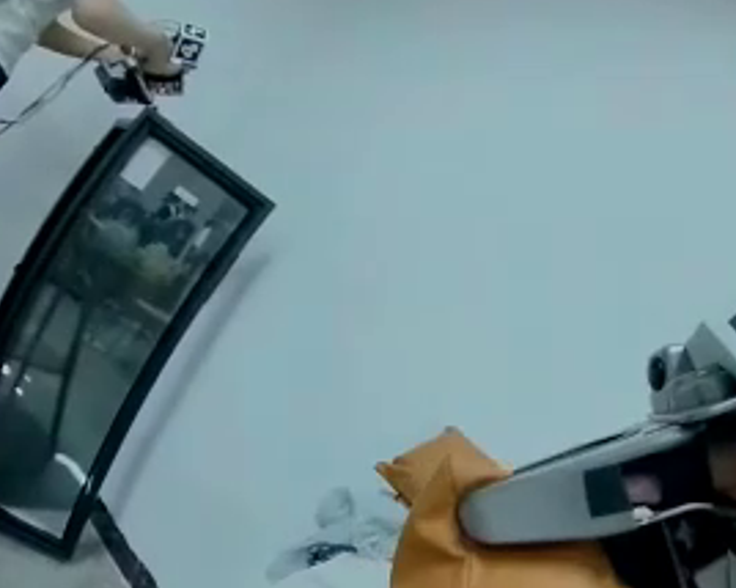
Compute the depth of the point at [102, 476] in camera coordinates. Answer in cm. 88.5cm
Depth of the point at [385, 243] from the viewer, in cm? 96.9cm
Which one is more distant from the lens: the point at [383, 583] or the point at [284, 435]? the point at [284, 435]
